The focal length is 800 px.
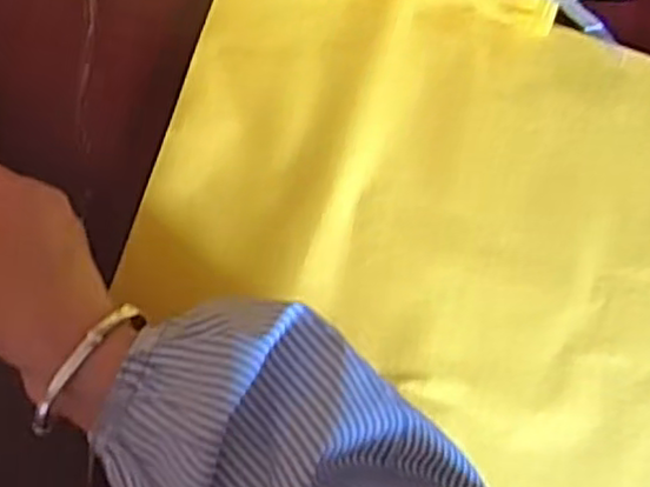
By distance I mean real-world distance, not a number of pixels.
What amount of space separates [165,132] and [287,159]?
6.5cm

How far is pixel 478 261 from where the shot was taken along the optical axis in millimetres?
438

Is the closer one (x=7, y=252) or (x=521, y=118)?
(x=7, y=252)

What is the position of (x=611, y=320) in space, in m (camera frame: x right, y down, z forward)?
(0.159, 0.043, 0.453)

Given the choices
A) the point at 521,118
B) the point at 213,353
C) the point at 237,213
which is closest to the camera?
the point at 213,353

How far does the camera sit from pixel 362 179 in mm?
433

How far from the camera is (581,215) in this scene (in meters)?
0.46

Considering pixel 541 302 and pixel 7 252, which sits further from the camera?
pixel 541 302

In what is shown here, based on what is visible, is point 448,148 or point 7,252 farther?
point 448,148

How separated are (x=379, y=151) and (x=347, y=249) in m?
0.06

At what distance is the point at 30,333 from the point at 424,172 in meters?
0.23

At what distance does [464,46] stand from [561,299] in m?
0.15

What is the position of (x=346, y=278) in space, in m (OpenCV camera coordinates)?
(0.011, 0.018, 0.422)

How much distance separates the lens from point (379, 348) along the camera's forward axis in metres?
0.42

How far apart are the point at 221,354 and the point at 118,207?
13.9 centimetres

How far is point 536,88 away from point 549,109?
0.01 m

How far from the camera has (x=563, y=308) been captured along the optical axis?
44.6 cm

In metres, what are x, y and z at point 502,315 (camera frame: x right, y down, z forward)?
(0.096, 0.040, 0.439)

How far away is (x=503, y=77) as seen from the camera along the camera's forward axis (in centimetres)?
45.8

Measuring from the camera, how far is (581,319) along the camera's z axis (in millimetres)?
448

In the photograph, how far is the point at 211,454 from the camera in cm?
28.8

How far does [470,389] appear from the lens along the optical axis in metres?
0.43

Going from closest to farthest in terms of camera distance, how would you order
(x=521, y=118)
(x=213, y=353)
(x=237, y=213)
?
(x=213, y=353), (x=237, y=213), (x=521, y=118)
